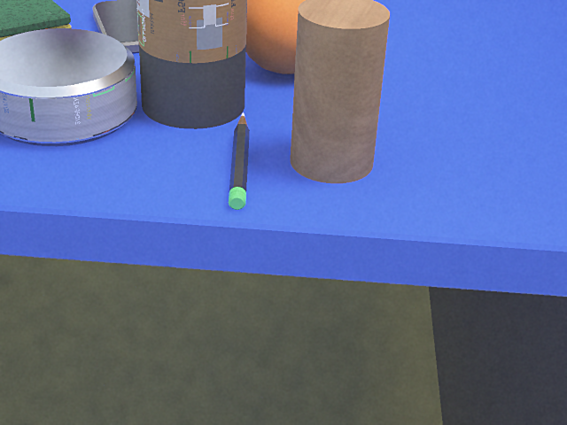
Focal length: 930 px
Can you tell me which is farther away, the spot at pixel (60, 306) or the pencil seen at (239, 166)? The spot at pixel (60, 306)
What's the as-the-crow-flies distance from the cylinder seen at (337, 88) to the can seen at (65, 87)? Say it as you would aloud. Fourteen centimetres
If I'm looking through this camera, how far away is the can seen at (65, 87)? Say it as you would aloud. Forty-eight centimetres
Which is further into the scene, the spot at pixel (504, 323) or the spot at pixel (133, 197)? The spot at pixel (504, 323)
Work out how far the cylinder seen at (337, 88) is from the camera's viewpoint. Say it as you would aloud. Forty-four centimetres
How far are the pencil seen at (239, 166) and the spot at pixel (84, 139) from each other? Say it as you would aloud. Nine centimetres
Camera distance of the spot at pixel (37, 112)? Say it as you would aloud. Forty-eight centimetres
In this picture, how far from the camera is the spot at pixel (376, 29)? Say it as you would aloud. Forty-three centimetres
